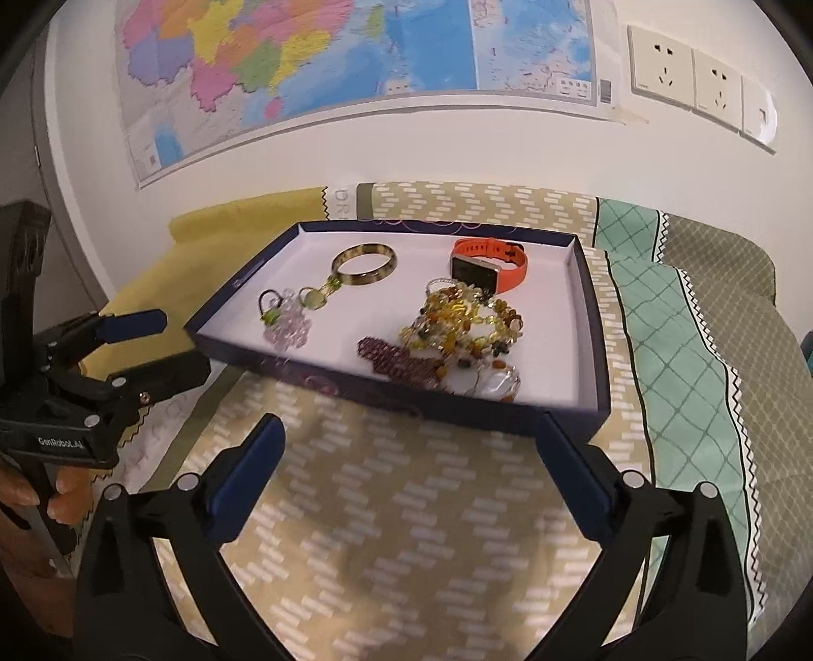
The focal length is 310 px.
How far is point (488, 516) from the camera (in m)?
0.123
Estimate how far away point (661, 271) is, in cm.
23.1
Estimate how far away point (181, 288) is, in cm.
33.0
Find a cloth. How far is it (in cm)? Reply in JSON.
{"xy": [402, 535], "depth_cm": 12.1}
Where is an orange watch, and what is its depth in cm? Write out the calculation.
Position in the image: (492, 278)
Opposite edges: (450, 258), (525, 275)
Apparent span = sqrt((525 - 450)^2 + (275 - 258)^2) = 77 px
Real span: about 6.2 cm
Distance = focal length * real span / apparent span = 310 * 6.2 / 77 = 25.0 cm
